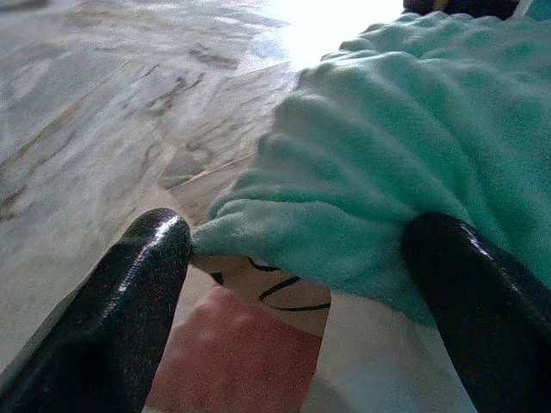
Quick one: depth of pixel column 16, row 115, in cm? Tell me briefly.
Pixel column 16, row 115 lies at roughly 86.5 cm from the camera.
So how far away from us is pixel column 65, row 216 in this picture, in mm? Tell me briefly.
Along the camera's viewing axis, pixel column 65, row 216 is 669 mm out.
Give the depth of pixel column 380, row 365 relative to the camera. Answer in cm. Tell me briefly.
In this image, the depth of pixel column 380, row 365 is roughly 9.1 cm.
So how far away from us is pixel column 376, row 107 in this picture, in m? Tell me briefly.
In camera coordinates, pixel column 376, row 107 has a depth of 0.106 m.
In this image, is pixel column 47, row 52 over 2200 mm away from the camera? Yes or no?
no
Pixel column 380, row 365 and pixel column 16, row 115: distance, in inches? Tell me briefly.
The 3D distance between pixel column 380, row 365 and pixel column 16, row 115 comes to 41.7 in.
